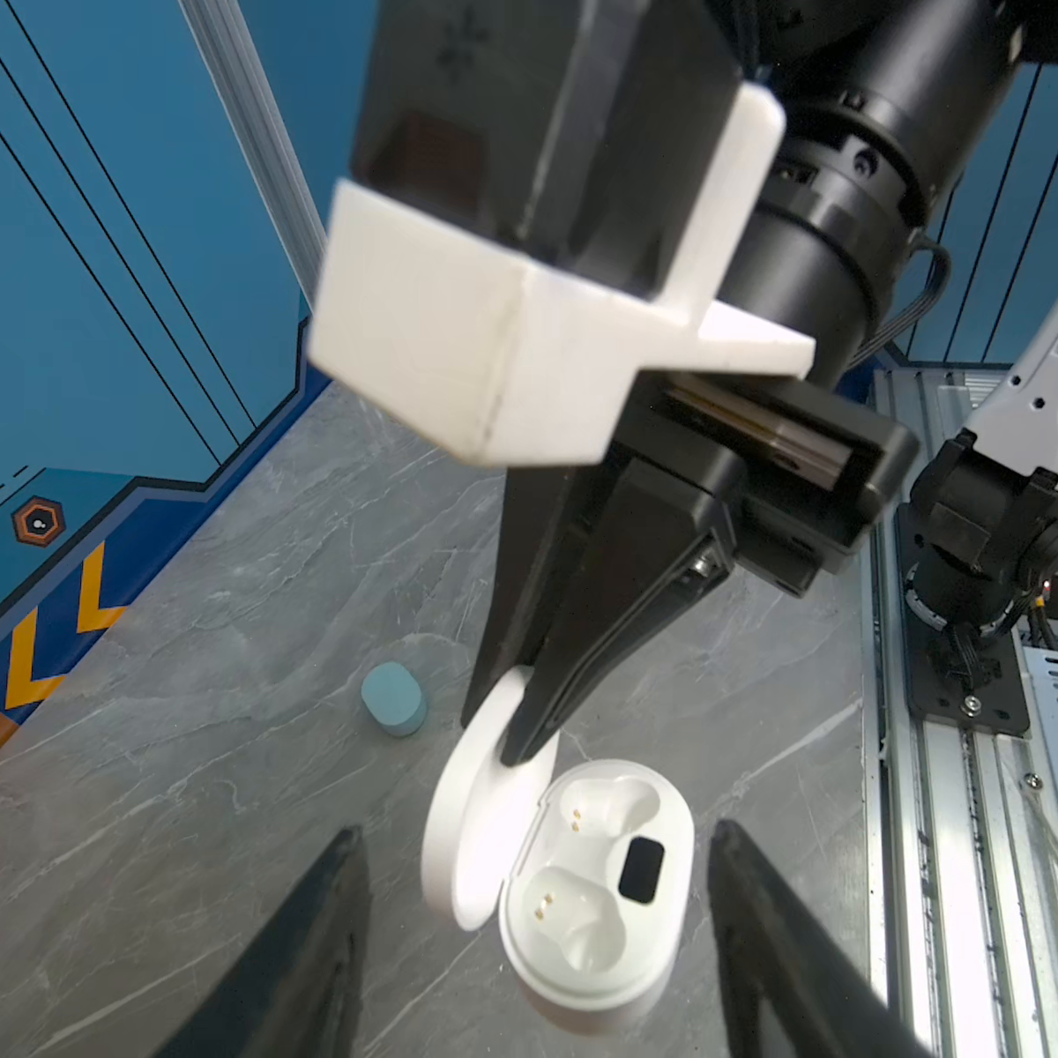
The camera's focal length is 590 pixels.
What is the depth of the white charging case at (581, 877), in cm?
13.0
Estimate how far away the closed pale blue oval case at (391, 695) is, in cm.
47.4
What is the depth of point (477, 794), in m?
0.134
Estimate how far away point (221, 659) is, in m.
0.562
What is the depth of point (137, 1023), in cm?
37.5
